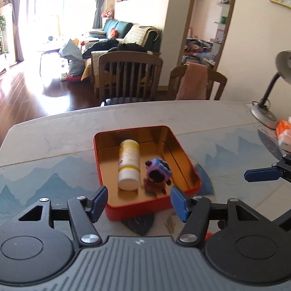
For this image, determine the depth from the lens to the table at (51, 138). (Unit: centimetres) about 40.1 centimetres
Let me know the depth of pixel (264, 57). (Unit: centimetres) about 71.6 centimetres
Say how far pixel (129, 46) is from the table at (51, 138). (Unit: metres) about 1.628 metres
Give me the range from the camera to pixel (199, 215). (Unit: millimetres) about 80 millimetres
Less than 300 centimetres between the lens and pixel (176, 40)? yes
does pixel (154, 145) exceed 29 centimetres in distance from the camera yes
